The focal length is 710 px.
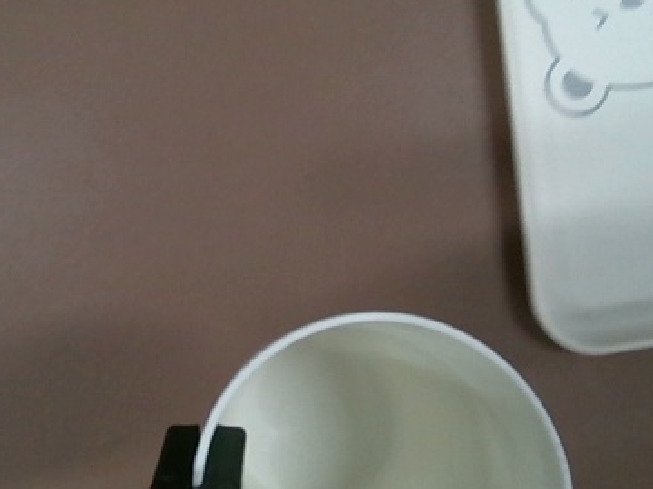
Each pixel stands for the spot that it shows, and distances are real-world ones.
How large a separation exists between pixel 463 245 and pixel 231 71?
0.469ft

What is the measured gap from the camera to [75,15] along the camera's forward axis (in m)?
0.324

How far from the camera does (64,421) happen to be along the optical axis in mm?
341

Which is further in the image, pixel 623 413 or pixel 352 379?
pixel 623 413

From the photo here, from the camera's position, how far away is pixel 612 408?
0.376 metres

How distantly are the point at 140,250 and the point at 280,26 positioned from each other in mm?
129

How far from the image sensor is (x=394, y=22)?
1.129 ft

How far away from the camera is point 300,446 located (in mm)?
219

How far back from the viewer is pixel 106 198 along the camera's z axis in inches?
13.13

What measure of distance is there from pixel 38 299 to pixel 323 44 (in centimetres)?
18.7

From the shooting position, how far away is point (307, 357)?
0.217 m

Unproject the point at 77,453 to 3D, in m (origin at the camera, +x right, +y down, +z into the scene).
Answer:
(-0.125, 0.105, 0.343)

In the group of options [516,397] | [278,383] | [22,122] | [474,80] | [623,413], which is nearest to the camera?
[516,397]

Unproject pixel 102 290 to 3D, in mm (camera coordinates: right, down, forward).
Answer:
(-111, 23, 337)

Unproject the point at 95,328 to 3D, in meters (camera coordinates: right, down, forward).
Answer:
(-0.115, 0.042, 0.339)

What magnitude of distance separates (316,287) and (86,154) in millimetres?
130

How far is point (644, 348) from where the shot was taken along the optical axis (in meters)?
0.376

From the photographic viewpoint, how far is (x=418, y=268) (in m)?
0.357

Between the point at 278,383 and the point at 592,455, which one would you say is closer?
the point at 278,383

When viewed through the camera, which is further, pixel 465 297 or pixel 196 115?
pixel 465 297

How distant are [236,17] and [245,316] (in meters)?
0.146

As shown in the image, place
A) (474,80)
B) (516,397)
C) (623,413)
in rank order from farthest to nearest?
(623,413)
(474,80)
(516,397)

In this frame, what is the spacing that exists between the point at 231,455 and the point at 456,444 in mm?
77
